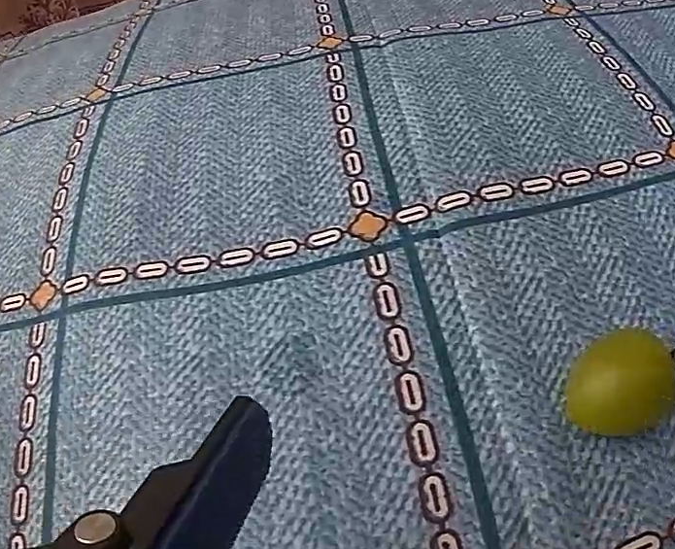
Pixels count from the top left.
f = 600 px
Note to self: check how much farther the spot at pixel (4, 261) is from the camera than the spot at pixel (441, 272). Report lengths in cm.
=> About 3.6 centimeters.
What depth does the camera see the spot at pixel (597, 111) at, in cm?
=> 22.5 centimeters or so.
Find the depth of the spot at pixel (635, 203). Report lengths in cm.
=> It's roughly 19.4 centimeters from the lens.
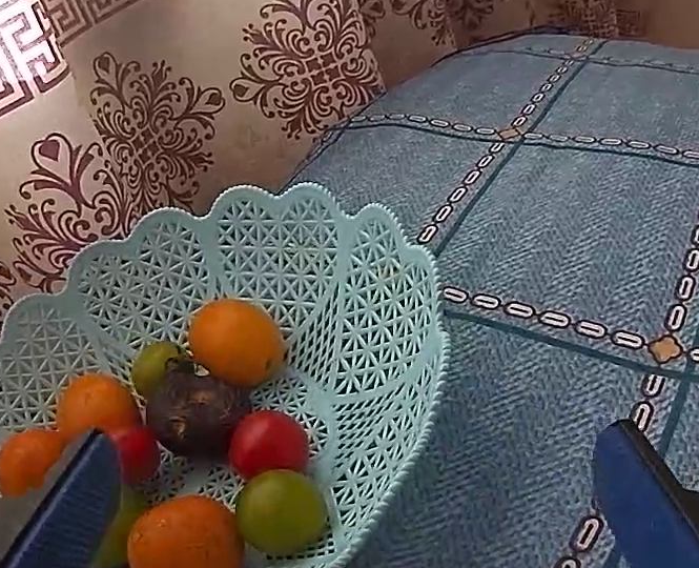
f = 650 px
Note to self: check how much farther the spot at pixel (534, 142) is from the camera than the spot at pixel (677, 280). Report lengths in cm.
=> About 10.5 centimeters.
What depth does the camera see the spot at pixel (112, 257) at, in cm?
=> 30.4 centimeters or so.
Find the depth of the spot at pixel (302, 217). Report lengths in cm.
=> It's roughly 28.4 centimeters from the lens.
